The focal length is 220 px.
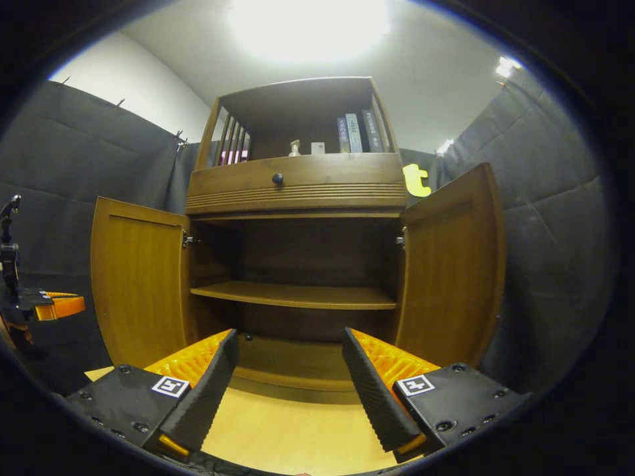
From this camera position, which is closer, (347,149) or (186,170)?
(347,149)

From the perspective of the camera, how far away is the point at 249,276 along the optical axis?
2.634 feet

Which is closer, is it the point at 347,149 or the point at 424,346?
the point at 424,346

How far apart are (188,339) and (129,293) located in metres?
0.243

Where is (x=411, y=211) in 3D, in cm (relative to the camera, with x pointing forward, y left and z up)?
(36.3, -17.5, 5.6)

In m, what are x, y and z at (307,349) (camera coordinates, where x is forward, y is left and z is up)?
(0.701, 0.024, -0.476)

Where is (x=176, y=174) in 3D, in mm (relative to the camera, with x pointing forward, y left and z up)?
(1014, 824, 446)

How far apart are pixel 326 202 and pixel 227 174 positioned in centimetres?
26.7

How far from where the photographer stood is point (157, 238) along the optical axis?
389mm

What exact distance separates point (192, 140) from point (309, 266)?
4.290 feet

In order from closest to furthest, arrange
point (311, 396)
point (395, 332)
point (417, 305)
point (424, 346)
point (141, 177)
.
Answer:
1. point (424, 346)
2. point (417, 305)
3. point (395, 332)
4. point (311, 396)
5. point (141, 177)

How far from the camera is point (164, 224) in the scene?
1.334ft

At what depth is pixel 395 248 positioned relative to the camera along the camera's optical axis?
0.489 metres

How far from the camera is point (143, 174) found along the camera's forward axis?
0.817 metres

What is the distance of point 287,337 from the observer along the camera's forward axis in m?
0.797

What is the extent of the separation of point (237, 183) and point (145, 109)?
134.5 cm

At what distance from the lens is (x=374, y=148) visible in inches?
22.64

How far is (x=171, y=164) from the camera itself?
3.294 ft

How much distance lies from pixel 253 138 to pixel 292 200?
2.137ft

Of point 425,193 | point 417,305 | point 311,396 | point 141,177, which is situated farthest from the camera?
point 425,193

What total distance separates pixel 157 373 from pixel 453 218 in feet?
1.048

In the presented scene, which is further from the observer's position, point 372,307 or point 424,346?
point 372,307

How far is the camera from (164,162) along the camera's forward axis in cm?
95.1
